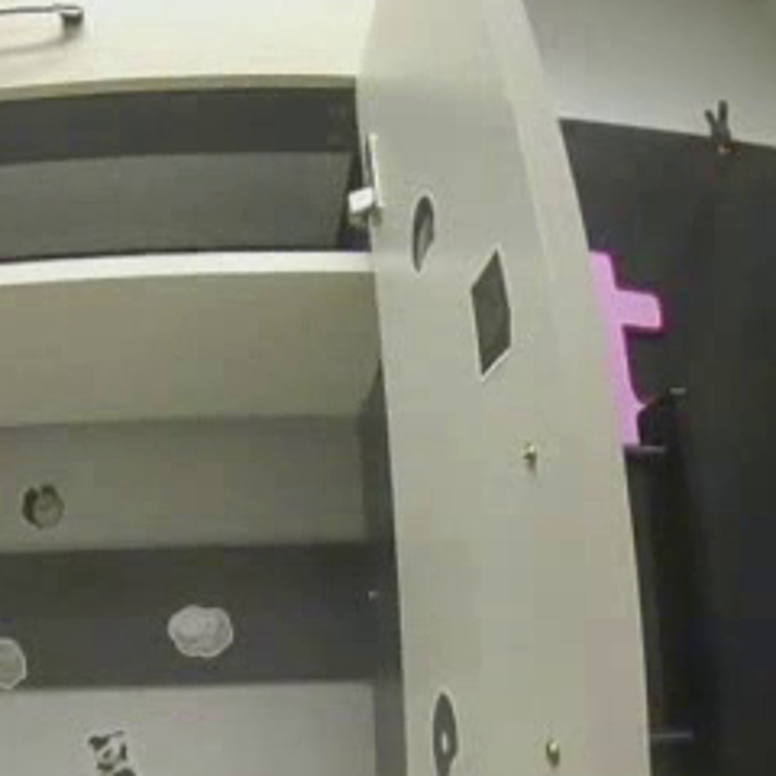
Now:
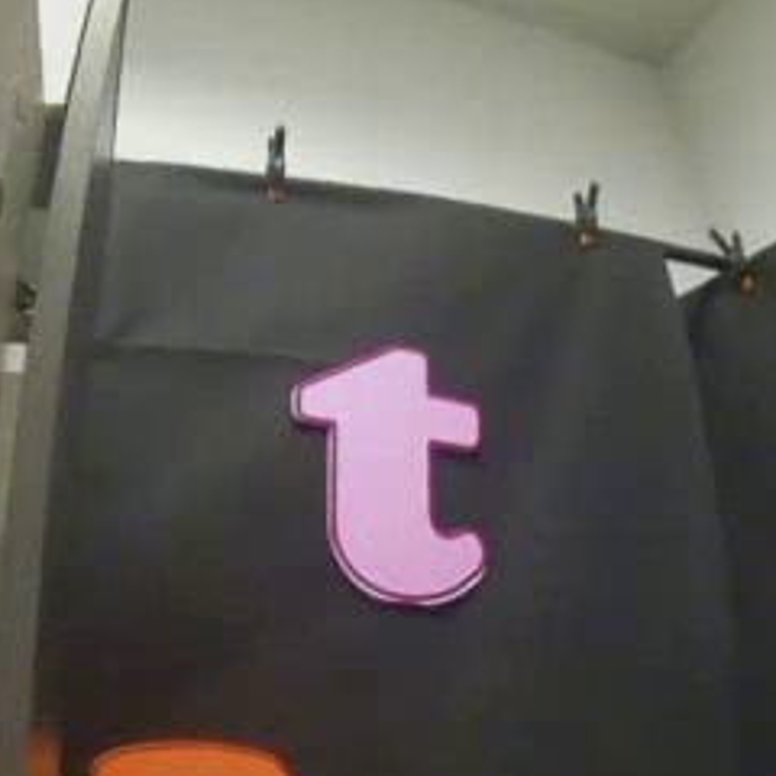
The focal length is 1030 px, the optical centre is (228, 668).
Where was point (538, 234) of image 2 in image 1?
[681, 147]
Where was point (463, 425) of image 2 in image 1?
[648, 311]
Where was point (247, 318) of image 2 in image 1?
hidden
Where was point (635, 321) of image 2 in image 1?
[775, 218]
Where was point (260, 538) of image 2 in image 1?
hidden
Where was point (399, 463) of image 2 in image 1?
[601, 346]
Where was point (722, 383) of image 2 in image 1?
out of view
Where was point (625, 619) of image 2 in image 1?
out of view
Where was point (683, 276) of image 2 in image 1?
out of view
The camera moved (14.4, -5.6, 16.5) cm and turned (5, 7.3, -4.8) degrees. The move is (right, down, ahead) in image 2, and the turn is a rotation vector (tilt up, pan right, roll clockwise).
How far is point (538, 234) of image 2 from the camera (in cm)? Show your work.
In image 1: (681, 147)
Lens distortion: too large to triangulate
Depth ≈ 107.9 cm
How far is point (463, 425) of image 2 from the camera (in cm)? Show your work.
In image 1: (648, 311)
Lens distortion: too large to triangulate
Depth ≈ 98.0 cm
